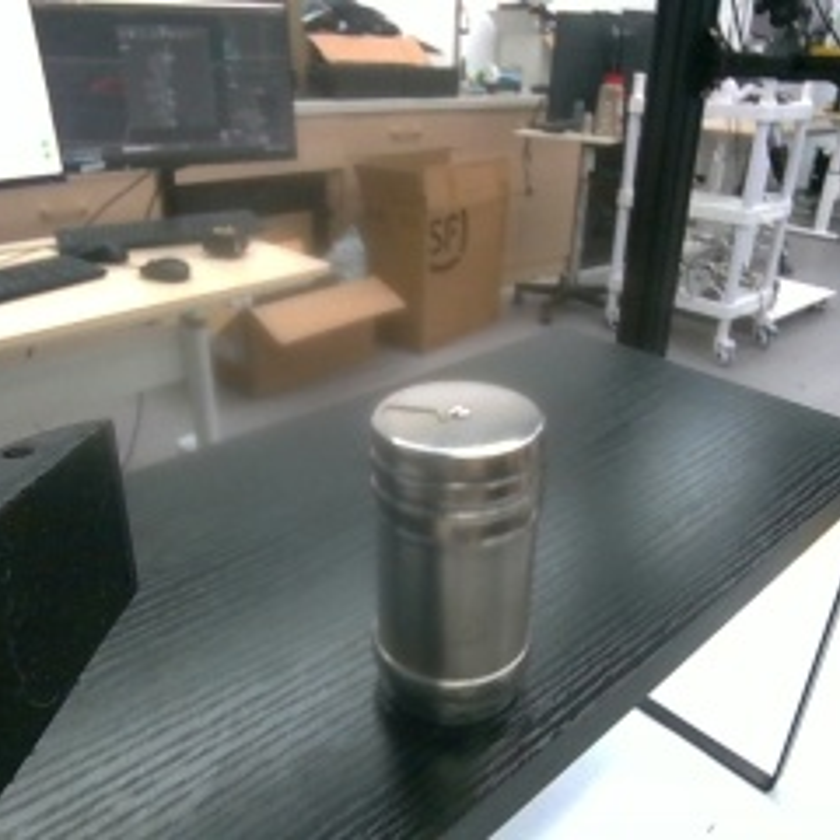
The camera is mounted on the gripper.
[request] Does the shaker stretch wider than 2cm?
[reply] yes
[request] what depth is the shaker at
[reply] ~16.8cm
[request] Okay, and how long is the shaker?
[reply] ~8.7cm
